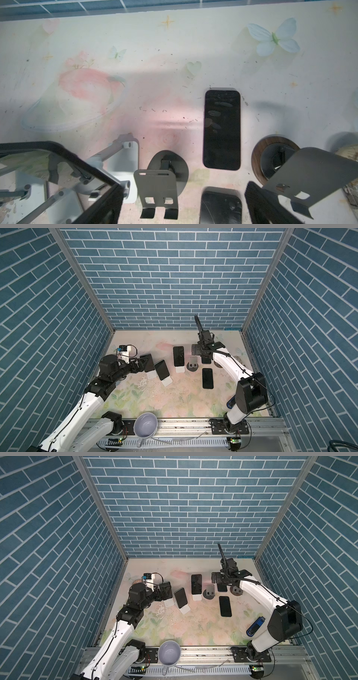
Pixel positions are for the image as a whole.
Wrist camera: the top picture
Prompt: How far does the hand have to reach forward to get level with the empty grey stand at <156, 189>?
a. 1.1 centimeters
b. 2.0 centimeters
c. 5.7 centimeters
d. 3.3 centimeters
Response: c. 5.7 centimeters

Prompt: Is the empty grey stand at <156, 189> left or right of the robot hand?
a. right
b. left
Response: b. left

